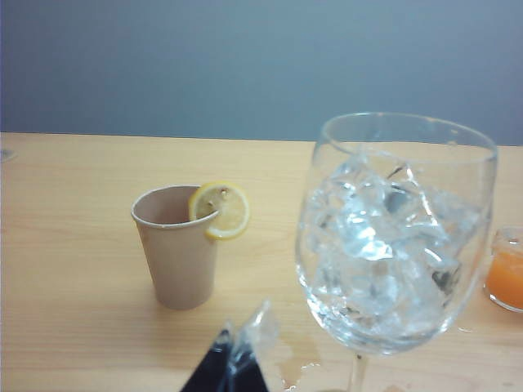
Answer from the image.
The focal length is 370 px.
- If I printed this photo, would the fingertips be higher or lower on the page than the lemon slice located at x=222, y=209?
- lower
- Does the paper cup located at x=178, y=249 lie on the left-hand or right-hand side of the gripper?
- left
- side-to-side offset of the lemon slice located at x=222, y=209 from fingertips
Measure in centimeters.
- left: 3.0 cm
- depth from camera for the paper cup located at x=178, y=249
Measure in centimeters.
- 29.2 cm
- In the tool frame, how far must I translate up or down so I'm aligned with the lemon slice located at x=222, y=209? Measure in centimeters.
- down: 7.6 cm
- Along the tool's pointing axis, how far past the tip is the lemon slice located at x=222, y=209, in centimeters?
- 19.4 cm
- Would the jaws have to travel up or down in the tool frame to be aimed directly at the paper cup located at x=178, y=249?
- down
